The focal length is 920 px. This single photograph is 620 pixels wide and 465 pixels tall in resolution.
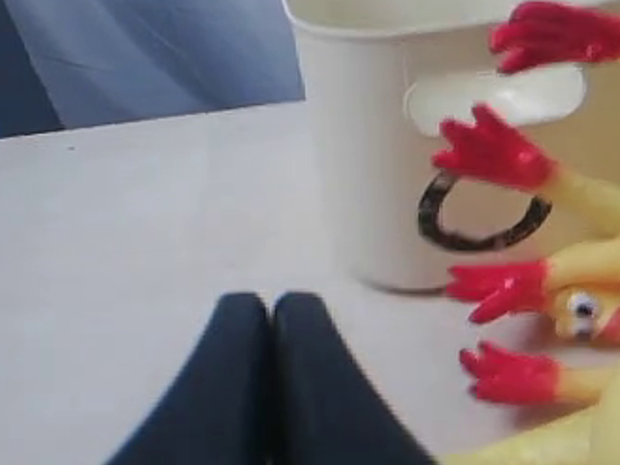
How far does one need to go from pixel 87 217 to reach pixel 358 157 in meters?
0.215

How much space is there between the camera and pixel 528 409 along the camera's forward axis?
41.1 centimetres

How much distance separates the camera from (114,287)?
0.519 meters

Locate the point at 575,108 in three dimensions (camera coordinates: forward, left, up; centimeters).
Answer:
(43.1, -12.2, 5.8)

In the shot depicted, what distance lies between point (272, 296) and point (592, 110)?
0.186 meters

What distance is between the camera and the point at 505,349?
0.444m

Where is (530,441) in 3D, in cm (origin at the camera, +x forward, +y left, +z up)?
(37.1, -8.3, -7.7)

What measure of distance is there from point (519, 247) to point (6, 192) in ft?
1.147

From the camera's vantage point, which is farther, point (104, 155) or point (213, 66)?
point (213, 66)

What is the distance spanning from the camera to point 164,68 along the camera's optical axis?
96.8 centimetres

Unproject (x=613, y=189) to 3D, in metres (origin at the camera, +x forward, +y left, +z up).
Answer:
(0.331, -0.105, 0.016)

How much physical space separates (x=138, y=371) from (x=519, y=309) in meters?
0.181

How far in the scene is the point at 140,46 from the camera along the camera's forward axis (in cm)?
95.7

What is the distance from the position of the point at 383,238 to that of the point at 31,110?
661 millimetres

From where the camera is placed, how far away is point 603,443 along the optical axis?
1.049ft

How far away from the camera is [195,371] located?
3.80 inches

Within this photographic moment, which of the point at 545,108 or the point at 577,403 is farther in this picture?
the point at 545,108

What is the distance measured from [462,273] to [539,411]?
0.220 ft

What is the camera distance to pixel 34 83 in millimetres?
992

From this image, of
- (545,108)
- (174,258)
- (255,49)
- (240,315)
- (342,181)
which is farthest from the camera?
(255,49)

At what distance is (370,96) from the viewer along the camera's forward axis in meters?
0.427

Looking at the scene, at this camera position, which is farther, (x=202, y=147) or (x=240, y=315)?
(x=202, y=147)

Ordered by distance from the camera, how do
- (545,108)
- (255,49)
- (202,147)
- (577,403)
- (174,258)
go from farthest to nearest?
(255,49)
(202,147)
(174,258)
(545,108)
(577,403)
